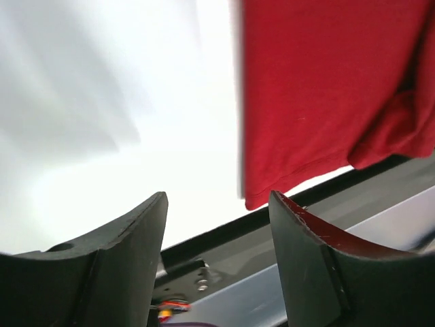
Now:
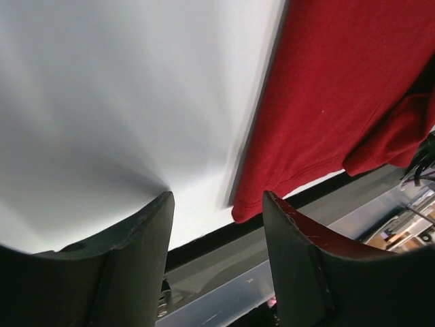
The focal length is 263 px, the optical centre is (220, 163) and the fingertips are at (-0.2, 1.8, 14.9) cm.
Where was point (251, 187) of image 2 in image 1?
[251, 180]
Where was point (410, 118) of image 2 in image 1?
[401, 114]
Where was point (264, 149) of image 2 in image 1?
[251, 152]
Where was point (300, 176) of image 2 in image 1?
[301, 171]
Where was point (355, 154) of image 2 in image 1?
[358, 149]
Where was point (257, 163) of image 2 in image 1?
[249, 162]
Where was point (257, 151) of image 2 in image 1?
[247, 153]
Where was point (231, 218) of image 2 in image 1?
[245, 207]
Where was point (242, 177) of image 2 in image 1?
[244, 172]
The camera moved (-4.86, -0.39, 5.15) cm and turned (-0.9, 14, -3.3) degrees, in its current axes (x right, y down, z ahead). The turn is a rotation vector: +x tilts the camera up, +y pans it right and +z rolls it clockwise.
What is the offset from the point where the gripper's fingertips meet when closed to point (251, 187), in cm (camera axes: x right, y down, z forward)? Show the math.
In image 1: (251, 180)
Lens distortion: small
With the camera's turn undone = (251, 180) rotated by (0.9, -14, 3.3) degrees = (186, 176)
Parallax in x = 186 - 251 = -65 px
Pixels from centre = 186 - 220 = -34 px
Depth = (focal length × move right - pixels from centre × move ahead) / parallax = (263 × (-4.86) - (-34) × 5.15) / (-65) = (-1278.18 - (-175.1)) / (-65) = -1103.08 / (-65) = 17.0 cm
Right of the camera = (x - centre x) × depth / focal length = (251 - 220) × 17.0 / 263 = 2.0 cm
Down from the camera = (y - centre y) × depth / focal length = (187 - 163) × 17.0 / 263 = 1.6 cm
From the fingertips = (right, down, depth) - fingertips = (2.0, 1.6, 17.0) - (-0.2, 1.8, 14.9) = (2.2, -0.2, 2.1) cm
Is that point where the fingertips would close? maybe
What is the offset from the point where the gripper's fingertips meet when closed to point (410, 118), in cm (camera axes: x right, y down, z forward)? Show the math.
In image 1: (401, 114)
Lens distortion: small
With the camera's turn undone = (401, 114) rotated by (0.9, -14, 3.3) degrees = (321, 123)
Parallax in x = 321 - 410 = -89 px
Pixels from centre = 321 - 220 = 101 px
Depth = (focal length × move right - pixels from centre × move ahead) / parallax = (263 × (-4.86) - 101 × 5.15) / (-89) = (-1278.18 - 520.15) / (-89) = -1798.33 / (-89) = 20.2 cm
Right of the camera = (x - centre x) × depth / focal length = (410 - 220) × 20.2 / 263 = 14.6 cm
Down from the camera = (y - centre y) × depth / focal length = (118 - 163) × 20.2 / 263 = -3.5 cm
From the fingertips = (right, down, depth) - fingertips = (14.6, -3.5, 20.2) - (-0.2, 1.8, 14.9) = (14.8, -5.3, 5.3) cm
Is that point where the fingertips would close? no
